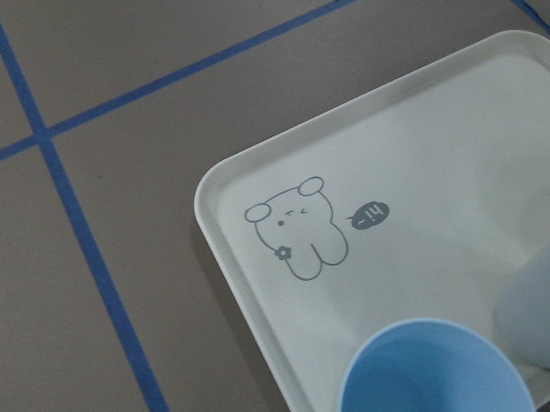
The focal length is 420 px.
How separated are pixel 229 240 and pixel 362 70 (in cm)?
17.5

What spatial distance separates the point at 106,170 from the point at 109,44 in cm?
12.1

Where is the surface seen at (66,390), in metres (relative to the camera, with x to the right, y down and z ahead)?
(-0.120, 0.107, 0.242)

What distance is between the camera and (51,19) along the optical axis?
1.193 feet

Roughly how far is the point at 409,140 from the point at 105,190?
220 millimetres

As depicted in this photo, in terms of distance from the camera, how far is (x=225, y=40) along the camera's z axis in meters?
0.352

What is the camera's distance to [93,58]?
0.345 metres

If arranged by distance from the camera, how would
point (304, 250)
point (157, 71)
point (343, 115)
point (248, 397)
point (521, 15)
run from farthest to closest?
point (521, 15) > point (157, 71) > point (343, 115) > point (304, 250) > point (248, 397)

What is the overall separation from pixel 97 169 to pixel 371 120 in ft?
0.665

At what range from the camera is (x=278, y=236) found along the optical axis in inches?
10.95

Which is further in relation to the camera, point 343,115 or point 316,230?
point 343,115

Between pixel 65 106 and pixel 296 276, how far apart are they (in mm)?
220

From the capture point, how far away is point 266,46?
349 millimetres

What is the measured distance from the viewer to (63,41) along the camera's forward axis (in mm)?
353

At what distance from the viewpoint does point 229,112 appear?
0.322m

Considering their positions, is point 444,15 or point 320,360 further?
point 444,15

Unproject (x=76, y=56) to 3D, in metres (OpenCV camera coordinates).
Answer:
(-0.162, -0.122, 0.346)

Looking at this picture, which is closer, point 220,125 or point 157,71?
point 220,125

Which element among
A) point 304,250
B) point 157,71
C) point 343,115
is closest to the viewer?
point 304,250

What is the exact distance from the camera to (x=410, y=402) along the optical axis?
9.27 inches

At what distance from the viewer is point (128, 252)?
27.7cm

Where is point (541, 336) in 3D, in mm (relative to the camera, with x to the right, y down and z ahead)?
(136, 67, 215)

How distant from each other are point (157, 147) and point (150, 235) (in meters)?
0.068
